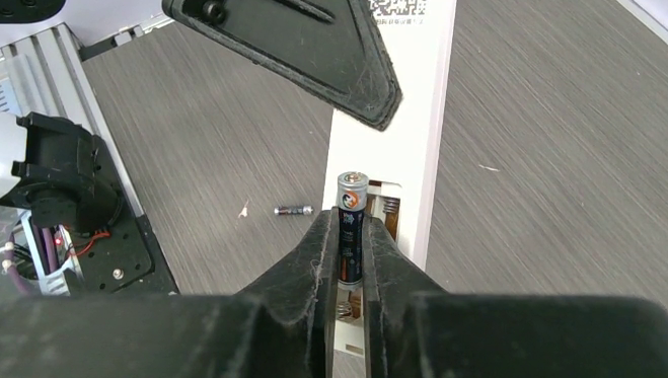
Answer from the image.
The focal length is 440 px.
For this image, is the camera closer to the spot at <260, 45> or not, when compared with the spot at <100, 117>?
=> yes
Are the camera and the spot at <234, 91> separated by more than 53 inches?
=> no
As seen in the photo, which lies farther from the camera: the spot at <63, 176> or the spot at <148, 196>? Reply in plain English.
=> The spot at <148, 196> is the more distant one.
